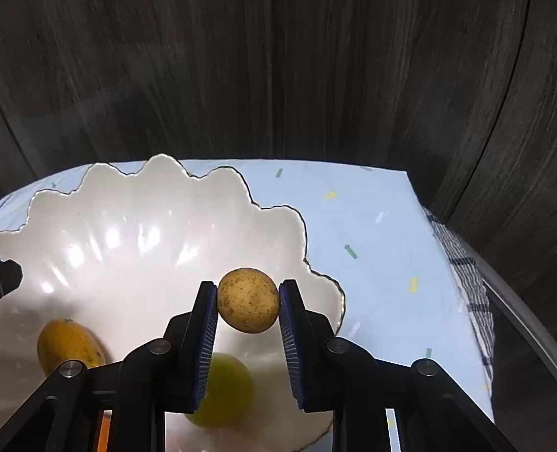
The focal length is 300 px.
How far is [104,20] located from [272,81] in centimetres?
31.6

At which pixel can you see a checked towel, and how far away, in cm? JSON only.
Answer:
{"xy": [466, 278], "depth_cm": 23.9}

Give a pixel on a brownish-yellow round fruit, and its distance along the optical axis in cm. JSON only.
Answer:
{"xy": [248, 306], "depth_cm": 10.8}

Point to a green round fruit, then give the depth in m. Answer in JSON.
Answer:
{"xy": [228, 392], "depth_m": 0.142}

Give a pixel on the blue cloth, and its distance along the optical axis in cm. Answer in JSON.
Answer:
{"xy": [364, 226], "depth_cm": 27.3}

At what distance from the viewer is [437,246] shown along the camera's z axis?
9.80 inches

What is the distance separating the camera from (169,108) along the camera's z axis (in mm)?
429

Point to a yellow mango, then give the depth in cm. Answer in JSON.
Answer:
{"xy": [70, 345], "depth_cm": 15.3}

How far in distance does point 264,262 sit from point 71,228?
0.174 metres

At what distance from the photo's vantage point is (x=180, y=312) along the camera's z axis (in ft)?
0.703

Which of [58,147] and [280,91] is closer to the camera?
[58,147]

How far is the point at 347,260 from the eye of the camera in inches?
9.90

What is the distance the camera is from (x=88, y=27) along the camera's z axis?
26.4cm

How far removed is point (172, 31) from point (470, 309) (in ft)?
1.603

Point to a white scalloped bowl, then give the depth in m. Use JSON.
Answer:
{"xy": [145, 187], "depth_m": 0.233}

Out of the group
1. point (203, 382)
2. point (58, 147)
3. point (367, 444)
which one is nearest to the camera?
point (367, 444)

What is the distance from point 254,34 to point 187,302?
0.428 metres

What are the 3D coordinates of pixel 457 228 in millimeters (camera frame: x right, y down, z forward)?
(219, 6, 320)

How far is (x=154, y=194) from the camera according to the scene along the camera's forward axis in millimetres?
234

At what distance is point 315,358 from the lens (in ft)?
0.245

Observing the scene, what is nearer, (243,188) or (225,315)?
(225,315)

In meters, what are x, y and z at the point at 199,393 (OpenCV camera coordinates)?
(-0.019, 0.044, 0.067)

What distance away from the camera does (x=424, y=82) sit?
0.268 m
